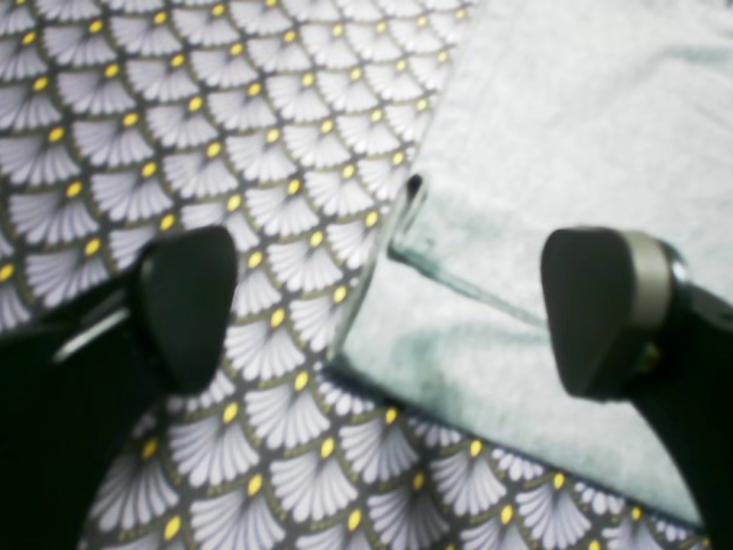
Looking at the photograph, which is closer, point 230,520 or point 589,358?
point 589,358

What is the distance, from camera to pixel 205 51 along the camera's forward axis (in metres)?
0.211

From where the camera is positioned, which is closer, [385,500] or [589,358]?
[589,358]

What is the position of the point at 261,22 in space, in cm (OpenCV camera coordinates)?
(-5.5, -13.3, 22.3)

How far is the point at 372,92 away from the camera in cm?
22.1

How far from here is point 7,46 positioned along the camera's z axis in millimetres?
195

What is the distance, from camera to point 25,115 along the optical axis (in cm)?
18.6

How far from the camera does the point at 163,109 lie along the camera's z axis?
0.197 meters

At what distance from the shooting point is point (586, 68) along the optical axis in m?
0.256

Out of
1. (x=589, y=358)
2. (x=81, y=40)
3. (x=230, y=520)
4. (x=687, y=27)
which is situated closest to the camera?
(x=589, y=358)

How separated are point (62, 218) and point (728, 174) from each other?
36.7 cm

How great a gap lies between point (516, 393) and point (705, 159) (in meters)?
0.209

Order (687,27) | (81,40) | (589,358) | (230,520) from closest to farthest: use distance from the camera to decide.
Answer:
(589,358)
(230,520)
(81,40)
(687,27)

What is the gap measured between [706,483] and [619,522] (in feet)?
0.482

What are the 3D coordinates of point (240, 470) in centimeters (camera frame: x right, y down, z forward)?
(-4.7, 7.3, 15.8)

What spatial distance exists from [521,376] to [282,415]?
0.104 m

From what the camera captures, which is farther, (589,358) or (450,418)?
(450,418)

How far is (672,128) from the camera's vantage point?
0.831ft

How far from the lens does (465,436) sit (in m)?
0.174

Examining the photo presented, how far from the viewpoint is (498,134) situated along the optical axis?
225mm

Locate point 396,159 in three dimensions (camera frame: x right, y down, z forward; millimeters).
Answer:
(16, -58, 210)

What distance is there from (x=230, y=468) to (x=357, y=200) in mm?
125

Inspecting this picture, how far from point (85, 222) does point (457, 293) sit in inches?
6.28
